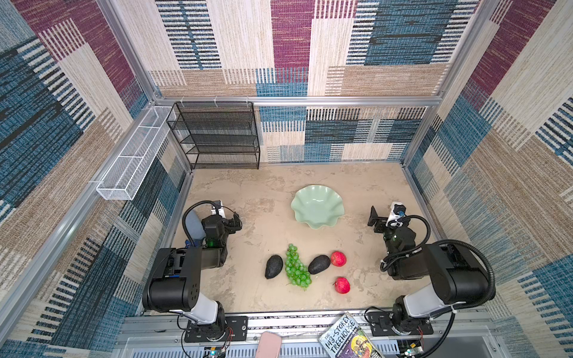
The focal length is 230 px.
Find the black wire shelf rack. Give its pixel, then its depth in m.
(212, 135), 1.125 m
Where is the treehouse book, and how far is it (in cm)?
(345, 338), 70.9 cm
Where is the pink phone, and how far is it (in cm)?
(270, 345), 70.1 cm
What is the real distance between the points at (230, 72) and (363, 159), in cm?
81.1
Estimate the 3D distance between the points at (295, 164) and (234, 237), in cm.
52.6
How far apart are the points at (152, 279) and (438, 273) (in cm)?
60.1
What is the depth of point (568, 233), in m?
0.541
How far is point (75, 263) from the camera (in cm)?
60.2
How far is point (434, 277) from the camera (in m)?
0.498
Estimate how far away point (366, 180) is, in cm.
116.9
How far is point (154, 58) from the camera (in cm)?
83.5
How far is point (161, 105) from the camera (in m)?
0.948
